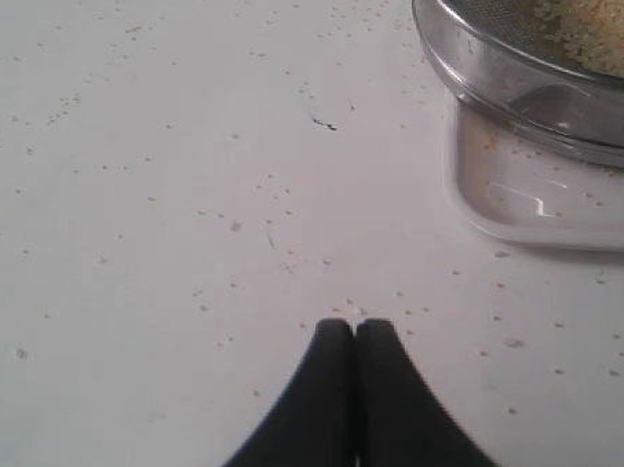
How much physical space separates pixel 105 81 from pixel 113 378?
0.169 meters

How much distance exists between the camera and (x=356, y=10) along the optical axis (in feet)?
1.205

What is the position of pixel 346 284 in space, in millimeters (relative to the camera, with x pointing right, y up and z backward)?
(13, -20, -264)

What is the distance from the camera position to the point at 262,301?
0.265m

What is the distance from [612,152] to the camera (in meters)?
0.259

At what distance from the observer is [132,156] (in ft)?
1.050

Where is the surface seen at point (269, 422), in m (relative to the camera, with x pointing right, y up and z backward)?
(-0.005, -0.023, -0.086)

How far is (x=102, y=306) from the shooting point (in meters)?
0.272

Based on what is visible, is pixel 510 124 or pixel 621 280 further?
pixel 510 124

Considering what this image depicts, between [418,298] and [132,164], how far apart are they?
14.8 centimetres

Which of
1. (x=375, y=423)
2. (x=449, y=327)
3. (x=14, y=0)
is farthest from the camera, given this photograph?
(x=14, y=0)

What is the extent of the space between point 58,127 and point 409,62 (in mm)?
177

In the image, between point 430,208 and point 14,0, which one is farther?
point 14,0

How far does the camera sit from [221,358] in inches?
9.93

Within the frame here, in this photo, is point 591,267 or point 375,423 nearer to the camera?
point 375,423

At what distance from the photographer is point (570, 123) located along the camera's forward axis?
25.7 centimetres

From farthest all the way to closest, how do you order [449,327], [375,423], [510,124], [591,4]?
[591,4], [510,124], [449,327], [375,423]

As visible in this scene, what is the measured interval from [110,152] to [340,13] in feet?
0.477

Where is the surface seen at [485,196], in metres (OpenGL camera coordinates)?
(0.073, 0.016, -0.281)

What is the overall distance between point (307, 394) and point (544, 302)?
180 millimetres

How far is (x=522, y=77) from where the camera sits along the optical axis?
250 mm

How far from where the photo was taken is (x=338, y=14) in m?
0.368

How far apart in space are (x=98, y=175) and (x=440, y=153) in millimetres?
156
